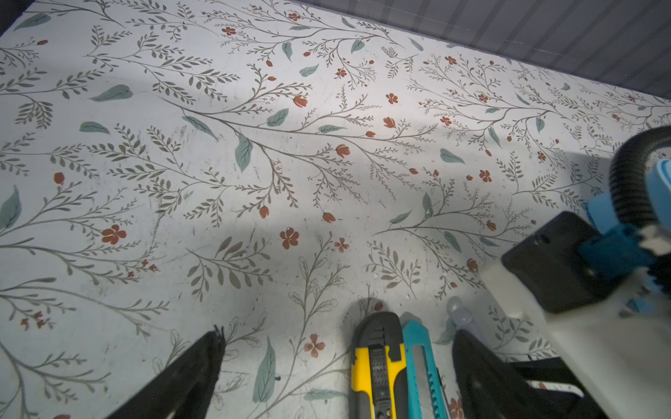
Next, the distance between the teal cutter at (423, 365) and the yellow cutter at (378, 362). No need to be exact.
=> 42 millimeters
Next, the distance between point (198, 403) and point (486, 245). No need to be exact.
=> 257 millimeters
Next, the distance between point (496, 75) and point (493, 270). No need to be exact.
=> 374 millimeters
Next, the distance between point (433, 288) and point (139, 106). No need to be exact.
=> 313 millimeters
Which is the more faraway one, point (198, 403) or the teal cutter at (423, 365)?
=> The teal cutter at (423, 365)
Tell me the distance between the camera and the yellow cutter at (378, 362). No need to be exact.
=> 163 millimeters
